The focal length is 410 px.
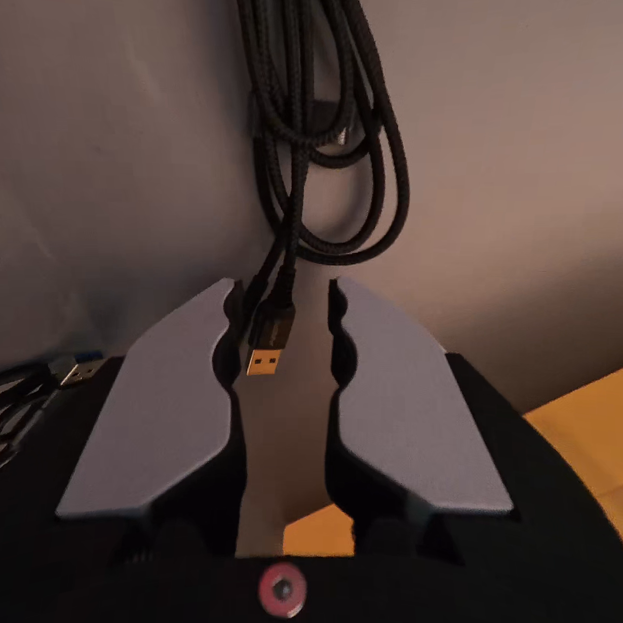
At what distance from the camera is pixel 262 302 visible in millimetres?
155

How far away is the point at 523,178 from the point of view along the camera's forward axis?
0.155m

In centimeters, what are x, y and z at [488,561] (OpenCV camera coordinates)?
(2.4, 3.5, 5.9)

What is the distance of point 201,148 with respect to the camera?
13.7 cm

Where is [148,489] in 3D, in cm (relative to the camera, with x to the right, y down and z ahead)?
(-2.7, 2.9, 6.5)

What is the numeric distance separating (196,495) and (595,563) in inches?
2.33

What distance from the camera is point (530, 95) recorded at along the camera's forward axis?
14.4cm

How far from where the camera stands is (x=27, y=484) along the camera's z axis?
6.4 centimetres

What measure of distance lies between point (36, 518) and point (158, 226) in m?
0.106

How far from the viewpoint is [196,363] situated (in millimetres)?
91

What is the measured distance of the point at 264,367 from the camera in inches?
6.20

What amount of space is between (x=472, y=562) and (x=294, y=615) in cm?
2.6

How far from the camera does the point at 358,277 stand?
0.534 ft

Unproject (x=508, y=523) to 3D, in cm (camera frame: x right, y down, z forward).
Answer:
(2.9, 3.2, 6.4)

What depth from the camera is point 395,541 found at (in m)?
0.060
